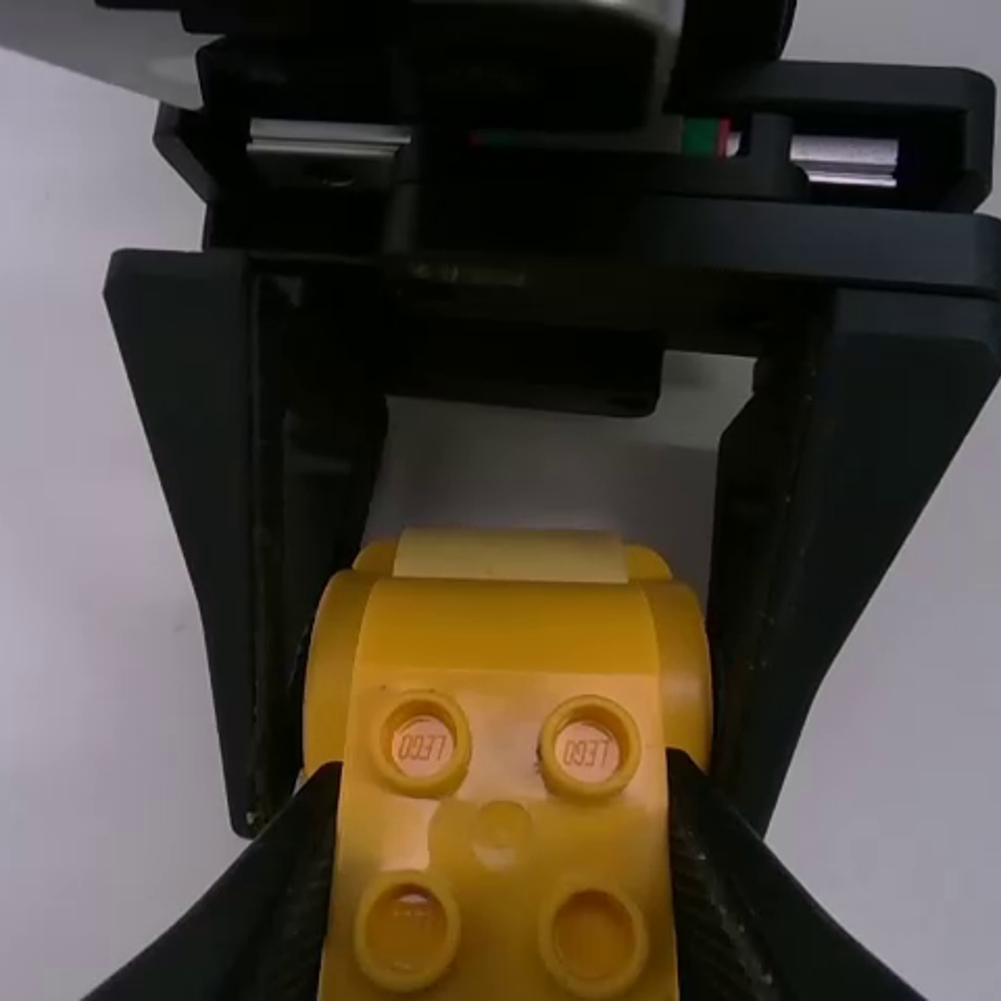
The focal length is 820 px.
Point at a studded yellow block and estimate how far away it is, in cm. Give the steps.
Pixel: (503, 678)
Opposite edges: (307, 766), (664, 766)
Span in pixels = 664 - 307 = 357 px
True span: about 3.9 cm
Depth = focal length * true span / span in pixels = 820 * 3.9 / 357 = 9.0 cm
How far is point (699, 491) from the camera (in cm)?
15.5
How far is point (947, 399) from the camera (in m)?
0.084
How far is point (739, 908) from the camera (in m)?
0.060
